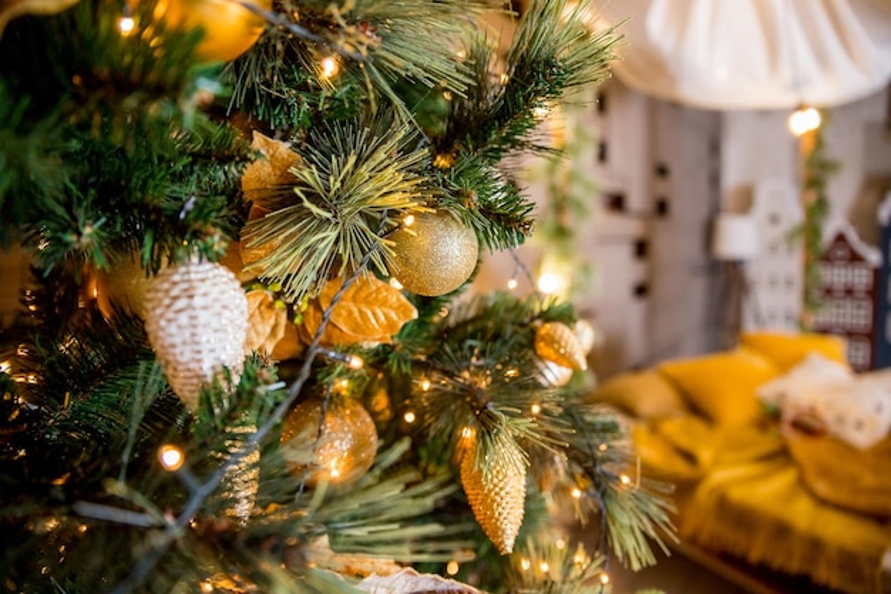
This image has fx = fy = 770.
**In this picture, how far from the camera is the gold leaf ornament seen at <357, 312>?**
66.6 centimeters

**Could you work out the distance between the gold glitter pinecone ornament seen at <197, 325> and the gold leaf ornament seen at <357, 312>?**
18.9 centimeters

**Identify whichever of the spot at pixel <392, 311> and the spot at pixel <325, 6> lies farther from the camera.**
the spot at pixel <392, 311>

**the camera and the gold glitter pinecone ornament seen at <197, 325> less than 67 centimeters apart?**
yes

